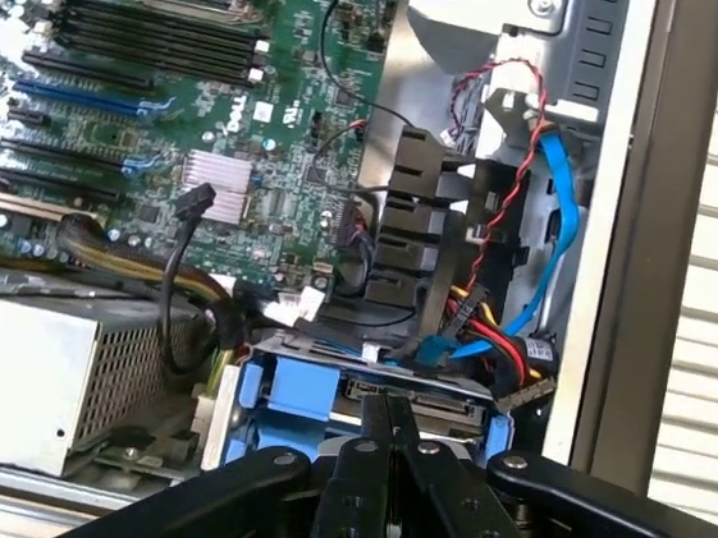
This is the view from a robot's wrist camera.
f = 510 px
Query: Guess how far point (x=138, y=30) is from the lens. I need it in centimetres. Leave out the unit.
Result: 35.4
Query: Depth-wise, how much farther is point (x=110, y=86) than point (x=580, y=530)? I need it in centimetres. Leave out the unit.
Result: 25.8
Query: Identify whichever of point (x=202, y=524) and the disk at (x=438, y=401) lies farther from the camera.
Result: disk at (x=438, y=401)
Query: I need to know which is nearer the camera, point (x=552, y=390) or point (x=215, y=302).
Result: point (x=552, y=390)
Query: For this image, is point (x=570, y=317) less than 10cm away from the camera? Write 1 for yes and 0 for no.
Result: 0
Query: I want to know how far the disk at (x=438, y=401) is from point (x=580, y=530). I need it in centimetres. Leave out the unit.
Result: 12.4
Query: What is the direct line distance between point (x=202, y=524) and point (x=110, y=86)? I need it in centimetres. Leave out the unit.
Result: 35.0
